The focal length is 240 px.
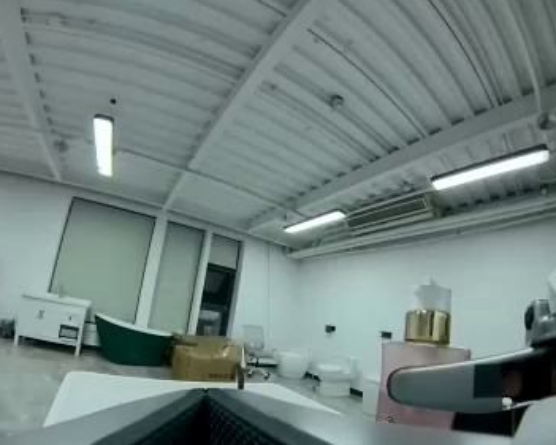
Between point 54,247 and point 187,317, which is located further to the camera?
point 187,317

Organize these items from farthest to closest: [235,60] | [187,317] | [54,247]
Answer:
1. [187,317]
2. [54,247]
3. [235,60]

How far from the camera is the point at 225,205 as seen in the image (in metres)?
4.200

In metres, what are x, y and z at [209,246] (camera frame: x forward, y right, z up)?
(4.503, -1.302, -0.440)

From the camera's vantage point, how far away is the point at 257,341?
13.145 feet

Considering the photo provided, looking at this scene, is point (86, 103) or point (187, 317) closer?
point (86, 103)

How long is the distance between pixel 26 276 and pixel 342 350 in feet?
18.053

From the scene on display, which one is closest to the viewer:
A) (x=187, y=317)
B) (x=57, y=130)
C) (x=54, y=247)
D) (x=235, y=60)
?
(x=235, y=60)

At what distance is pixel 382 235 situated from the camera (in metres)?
3.697

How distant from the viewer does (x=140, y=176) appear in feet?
10.916

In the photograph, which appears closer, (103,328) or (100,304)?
(103,328)

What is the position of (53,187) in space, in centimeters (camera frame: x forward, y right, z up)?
(291.8, -363.1, 81.4)

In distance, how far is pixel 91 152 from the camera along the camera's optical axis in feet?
8.707

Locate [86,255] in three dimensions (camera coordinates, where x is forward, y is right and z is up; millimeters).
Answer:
(3055, -3084, -422)

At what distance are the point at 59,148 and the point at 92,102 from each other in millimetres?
689

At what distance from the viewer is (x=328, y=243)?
15.533 ft

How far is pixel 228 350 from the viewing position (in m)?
2.687

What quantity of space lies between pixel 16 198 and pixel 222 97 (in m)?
3.706

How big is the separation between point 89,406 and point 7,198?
404.6cm

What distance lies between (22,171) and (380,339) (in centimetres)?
633.5

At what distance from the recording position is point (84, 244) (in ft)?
10.135

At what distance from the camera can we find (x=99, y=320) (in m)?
2.464

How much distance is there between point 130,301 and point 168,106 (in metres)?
3.085
